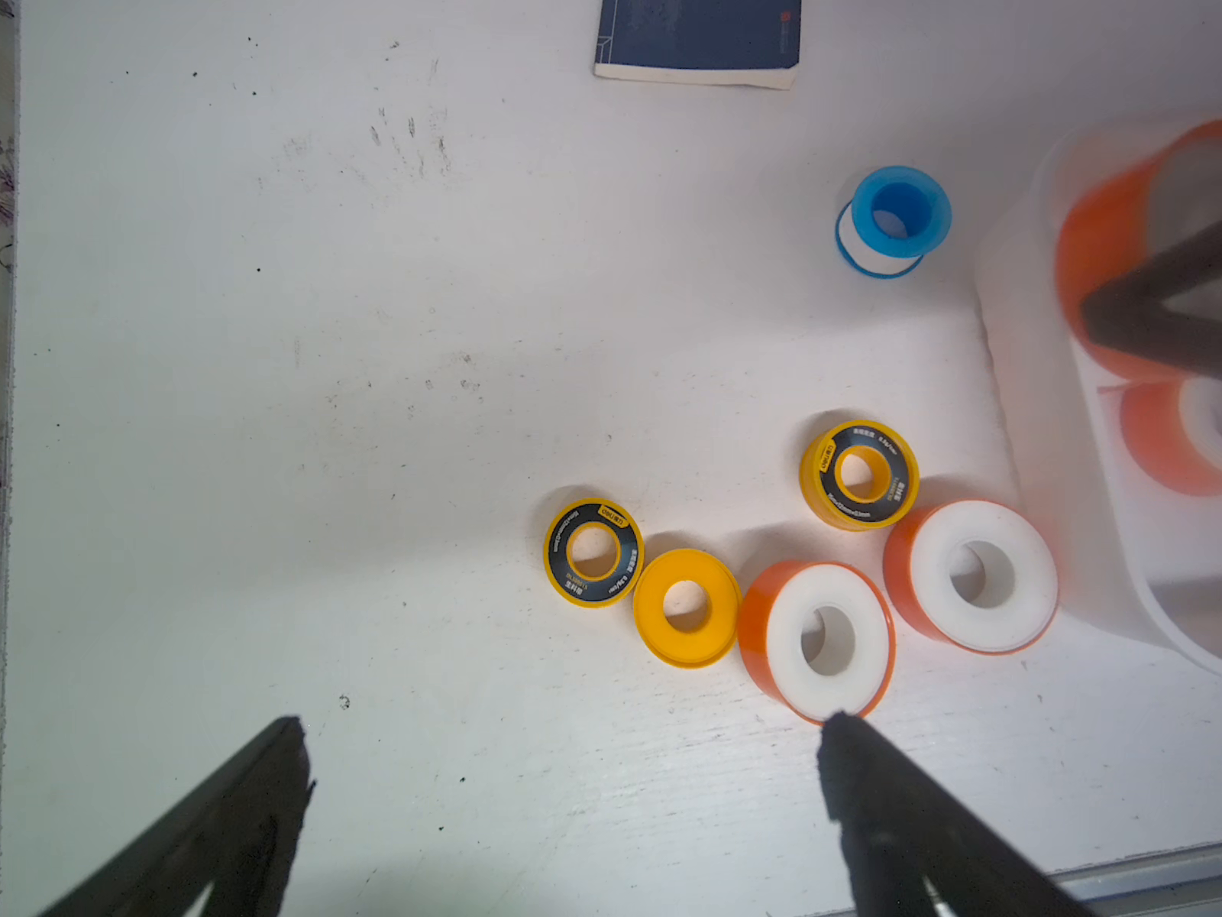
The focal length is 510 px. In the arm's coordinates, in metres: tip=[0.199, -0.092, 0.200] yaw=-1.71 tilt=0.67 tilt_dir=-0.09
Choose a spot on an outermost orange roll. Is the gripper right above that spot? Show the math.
Outermost orange roll: at (829, 676)
Going straight down, the gripper lands at: (594, 625)
Offset right in the picture ≈ 0.112 m
Offset up in the picture ≈ -0.019 m
Picture right, in the arm's axes = (cos(yaw), sin(yaw)) = (cos(-1.71), sin(-1.71)) = (-0.139, -0.990)
Picture up, in the arm's axes = (-sin(yaw), cos(yaw)) = (0.990, -0.139)
Move = offset right × picture right + offset up × picture up = 0.112 × (-0.139, -0.990) + (-0.019) × (0.990, -0.139) = (-0.034, -0.108) m
New position = tip + move = (0.199, -0.092) + (-0.034, -0.108) = (0.165, -0.200) m
Distance to move = √((-0.034)² + (-0.108)²) = 0.113 m
Lined up (within 0.02 m)? 0.113 ≥ 0.02, so no
